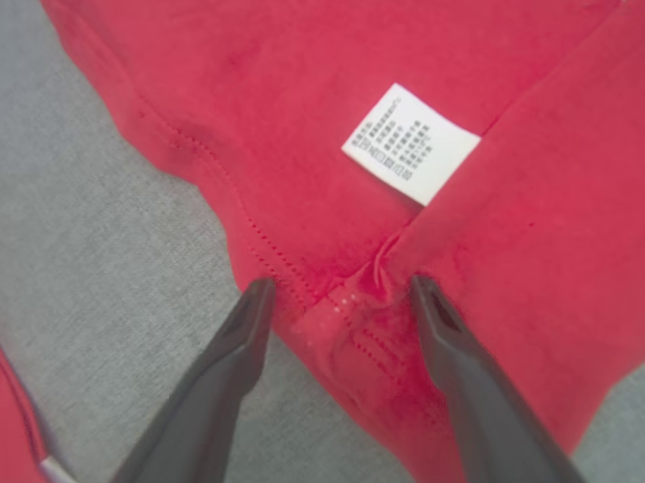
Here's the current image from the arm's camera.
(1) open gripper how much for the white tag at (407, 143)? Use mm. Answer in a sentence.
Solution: The estimated width of the white tag at (407, 143) is 34 mm.
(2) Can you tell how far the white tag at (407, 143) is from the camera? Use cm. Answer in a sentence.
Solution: The white tag at (407, 143) appears at a camera distance of 11.3 cm.
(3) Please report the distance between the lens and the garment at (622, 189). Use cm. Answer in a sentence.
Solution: In camera coordinates, the garment at (622, 189) has a depth of 11.0 cm.
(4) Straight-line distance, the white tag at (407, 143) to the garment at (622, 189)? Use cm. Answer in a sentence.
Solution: Measured point to point, the white tag at (407, 143) and the garment at (622, 189) are 7.1 cm apart.
